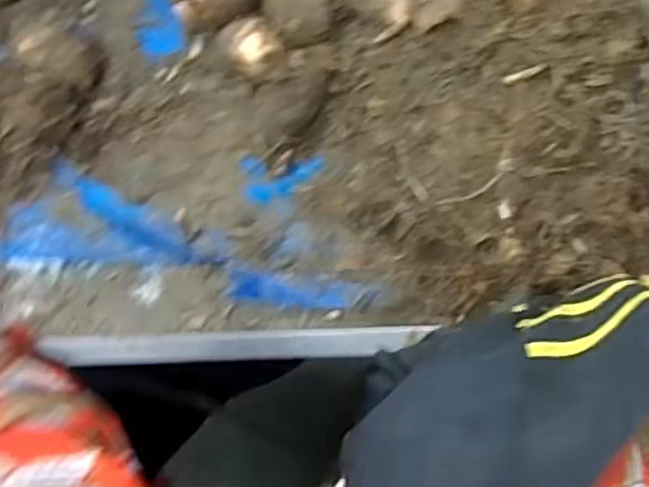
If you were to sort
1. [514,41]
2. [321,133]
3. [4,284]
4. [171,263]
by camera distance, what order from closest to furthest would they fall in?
[514,41], [321,133], [171,263], [4,284]

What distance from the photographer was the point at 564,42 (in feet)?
1.402

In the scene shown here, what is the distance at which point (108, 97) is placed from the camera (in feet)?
1.836

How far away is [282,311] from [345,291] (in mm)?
53

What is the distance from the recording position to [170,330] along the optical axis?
0.571m

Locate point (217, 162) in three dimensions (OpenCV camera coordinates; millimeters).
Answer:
(-81, -65, 537)

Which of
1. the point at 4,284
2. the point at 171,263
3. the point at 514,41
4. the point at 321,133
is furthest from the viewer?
the point at 4,284

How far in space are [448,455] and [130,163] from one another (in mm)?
404

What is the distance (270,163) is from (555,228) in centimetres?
22.4

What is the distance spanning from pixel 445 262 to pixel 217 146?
201mm

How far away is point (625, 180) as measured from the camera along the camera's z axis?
426 millimetres

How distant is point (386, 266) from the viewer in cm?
50.7

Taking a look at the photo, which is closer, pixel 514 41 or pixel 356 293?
pixel 514 41

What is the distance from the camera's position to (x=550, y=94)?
425mm

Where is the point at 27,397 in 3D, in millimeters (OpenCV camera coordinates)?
(-139, 73, 346)

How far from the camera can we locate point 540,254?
439 mm

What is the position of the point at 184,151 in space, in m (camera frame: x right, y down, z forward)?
(-0.108, -0.074, 0.547)

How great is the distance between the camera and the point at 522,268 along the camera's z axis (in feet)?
1.460

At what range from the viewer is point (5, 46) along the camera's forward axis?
592 mm

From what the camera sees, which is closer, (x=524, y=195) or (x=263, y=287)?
(x=524, y=195)

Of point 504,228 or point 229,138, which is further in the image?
point 229,138

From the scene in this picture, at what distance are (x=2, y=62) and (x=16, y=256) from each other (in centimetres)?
16.4

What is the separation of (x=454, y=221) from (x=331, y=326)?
136 millimetres
